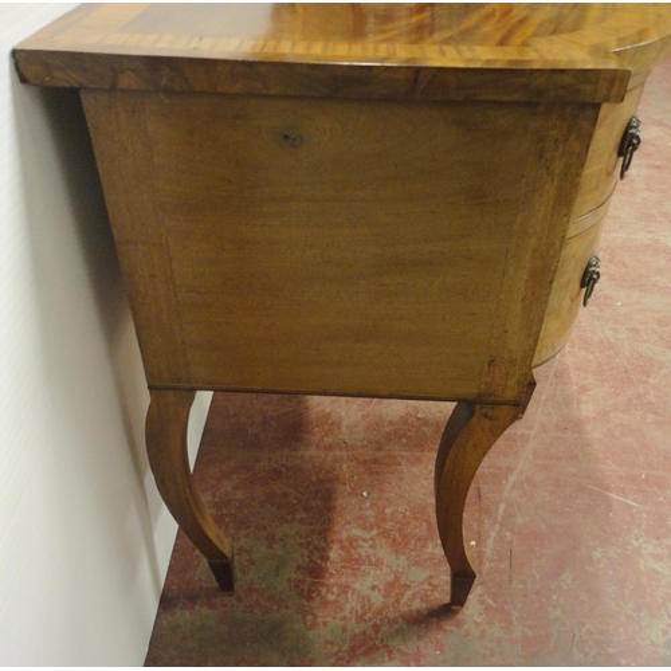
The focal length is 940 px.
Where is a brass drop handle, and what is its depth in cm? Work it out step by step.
Location: (628, 145)
Edges: (620, 179), (635, 114)
Span in the image = √((635 − 620)² + (179 − 114)²) = 67 px
Actual span ≈ 7.0 cm
Distance from the camera = focal length × actual span ÷ span in the image = 940 × 7.0 ÷ 67 = 98.2 cm
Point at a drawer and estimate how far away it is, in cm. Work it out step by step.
Location: (568, 289)
Edges: (538, 365), (608, 200)
Span in the image = √((608 − 538)² + (365 − 200)²) = 179 px
Actual span ≈ 20.5 cm
Distance from the camera = focal length × actual span ÷ span in the image = 940 × 20.5 ÷ 179 = 107.7 cm
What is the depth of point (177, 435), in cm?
105.9
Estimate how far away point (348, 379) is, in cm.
98.8
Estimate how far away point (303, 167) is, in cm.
85.4
